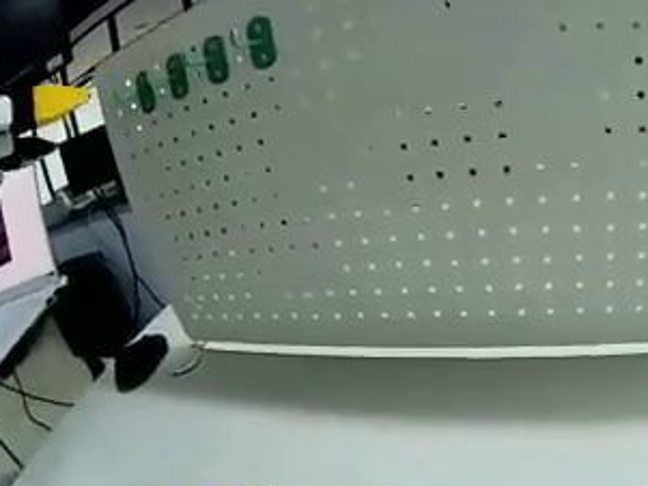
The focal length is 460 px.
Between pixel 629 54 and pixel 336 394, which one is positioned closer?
pixel 629 54

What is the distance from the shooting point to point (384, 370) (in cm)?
42.7

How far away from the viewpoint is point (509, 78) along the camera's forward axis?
0.286 metres

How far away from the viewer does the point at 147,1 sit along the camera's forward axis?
12.590 ft

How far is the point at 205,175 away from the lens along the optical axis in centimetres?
44.5

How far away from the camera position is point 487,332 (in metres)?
0.384

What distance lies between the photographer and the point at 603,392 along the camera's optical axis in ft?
0.992

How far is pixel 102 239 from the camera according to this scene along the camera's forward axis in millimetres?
2549

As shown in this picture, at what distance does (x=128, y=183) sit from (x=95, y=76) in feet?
0.442

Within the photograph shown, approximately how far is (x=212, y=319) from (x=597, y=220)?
1.429 feet

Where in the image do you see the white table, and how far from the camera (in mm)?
(457, 448), 310 mm

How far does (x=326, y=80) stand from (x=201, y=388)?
35.6 centimetres

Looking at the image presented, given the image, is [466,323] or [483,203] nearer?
[483,203]

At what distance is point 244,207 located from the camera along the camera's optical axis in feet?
1.446

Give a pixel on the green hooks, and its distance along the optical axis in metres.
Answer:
(177,76), 0.409 metres

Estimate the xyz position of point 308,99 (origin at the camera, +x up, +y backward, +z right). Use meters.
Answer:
(0.116, -0.361, -0.017)

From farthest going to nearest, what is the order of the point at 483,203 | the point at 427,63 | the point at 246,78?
the point at 246,78, the point at 483,203, the point at 427,63

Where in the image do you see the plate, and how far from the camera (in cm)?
(498, 125), 30.4 cm

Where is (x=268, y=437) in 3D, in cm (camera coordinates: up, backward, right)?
(-17.4, -39.2, -5.9)

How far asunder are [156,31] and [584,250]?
44.2cm
